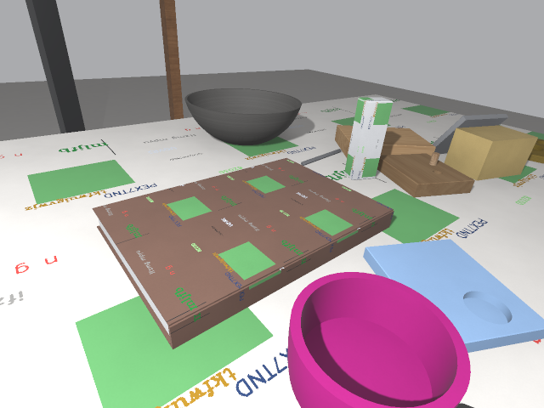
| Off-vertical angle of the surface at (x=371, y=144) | 0° |
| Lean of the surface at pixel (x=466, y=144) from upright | 0° |
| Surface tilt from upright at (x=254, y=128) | 29° |
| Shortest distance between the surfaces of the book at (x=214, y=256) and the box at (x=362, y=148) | 0.048 m |
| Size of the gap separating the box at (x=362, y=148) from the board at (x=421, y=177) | 0.017 m |
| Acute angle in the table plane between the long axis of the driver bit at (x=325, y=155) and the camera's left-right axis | 45° |
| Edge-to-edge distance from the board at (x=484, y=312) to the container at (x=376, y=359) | 0.005 m |
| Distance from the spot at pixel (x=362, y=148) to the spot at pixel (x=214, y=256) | 0.209 m |
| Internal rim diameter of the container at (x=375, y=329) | 0.067 m |
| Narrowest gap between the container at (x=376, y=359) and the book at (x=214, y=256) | 0.029 m |
